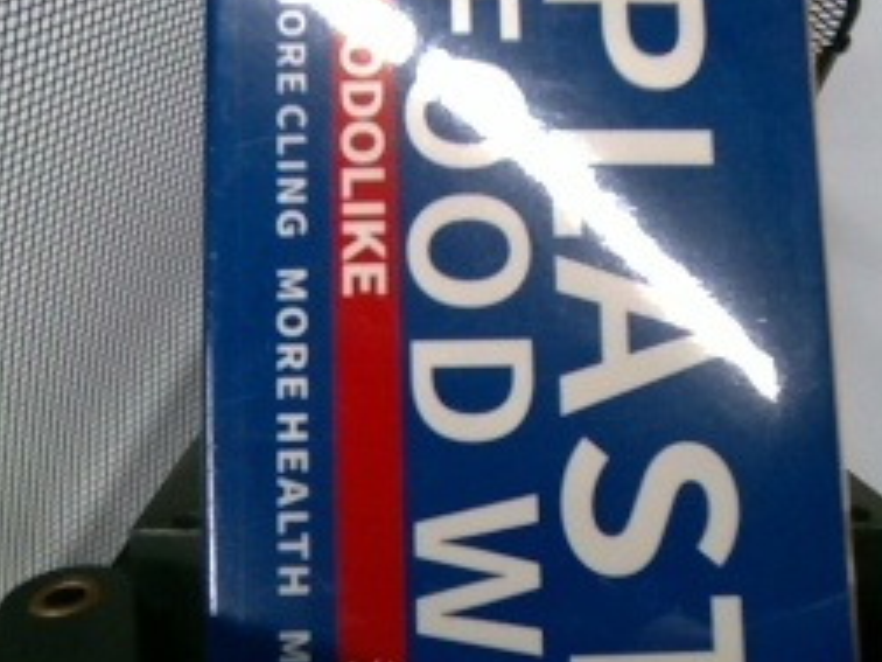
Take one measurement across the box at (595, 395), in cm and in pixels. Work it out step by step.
True size ≈ 5.4 cm
Endpoints: (211, 395), (831, 395)
Size in the image = 831 - 211 = 620 px
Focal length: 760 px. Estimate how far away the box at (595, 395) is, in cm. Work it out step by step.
Distance from the camera = focal length · true size / size in the image = 760 · 5.4 / 620 = 6.6 cm
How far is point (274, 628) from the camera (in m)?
0.064
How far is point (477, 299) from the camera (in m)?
0.066
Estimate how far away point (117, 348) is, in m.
0.316
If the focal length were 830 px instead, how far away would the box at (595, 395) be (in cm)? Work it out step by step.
Distance from the camera = focal length · true size / size in the image = 830 · 5.4 / 620 = 7.2 cm
